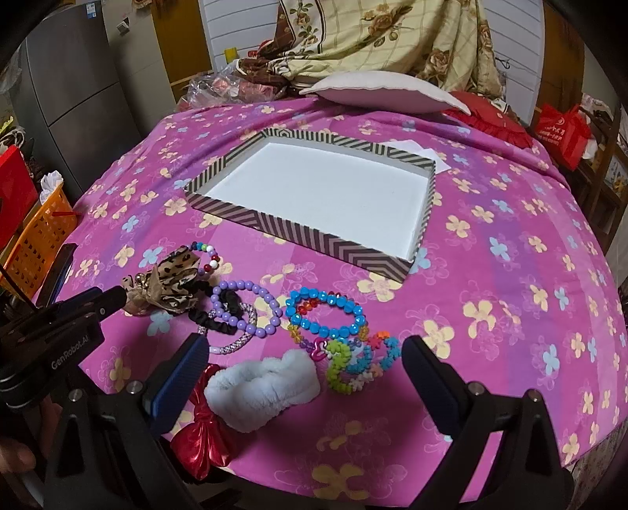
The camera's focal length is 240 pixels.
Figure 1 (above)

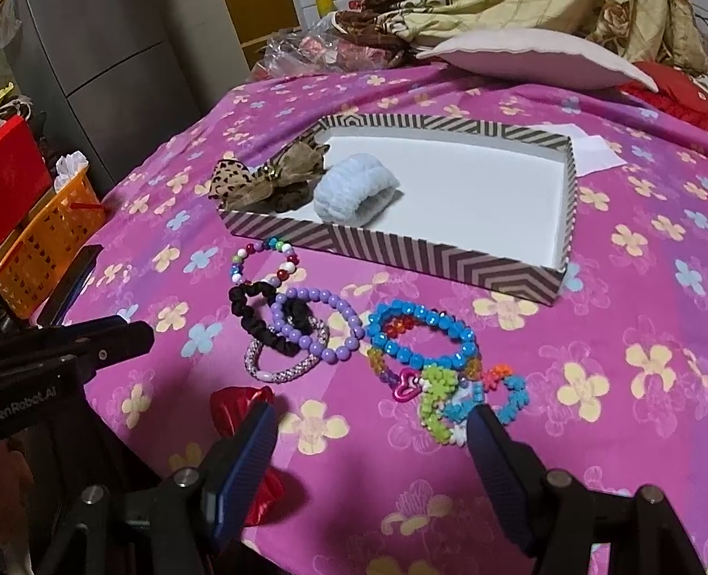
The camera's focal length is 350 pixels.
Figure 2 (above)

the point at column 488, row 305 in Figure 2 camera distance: 235 mm.
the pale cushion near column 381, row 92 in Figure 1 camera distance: 441 mm.
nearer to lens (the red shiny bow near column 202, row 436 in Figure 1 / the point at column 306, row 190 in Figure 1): The red shiny bow near column 202, row 436 in Figure 1.
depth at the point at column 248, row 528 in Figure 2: 166 mm.
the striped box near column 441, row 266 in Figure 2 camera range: 248 mm.
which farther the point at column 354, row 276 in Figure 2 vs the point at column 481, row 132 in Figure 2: The point at column 481, row 132 in Figure 2.
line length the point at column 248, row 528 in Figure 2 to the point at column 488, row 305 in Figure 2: 221 mm.
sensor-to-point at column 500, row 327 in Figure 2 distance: 221 mm.
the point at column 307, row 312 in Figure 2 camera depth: 253 mm.
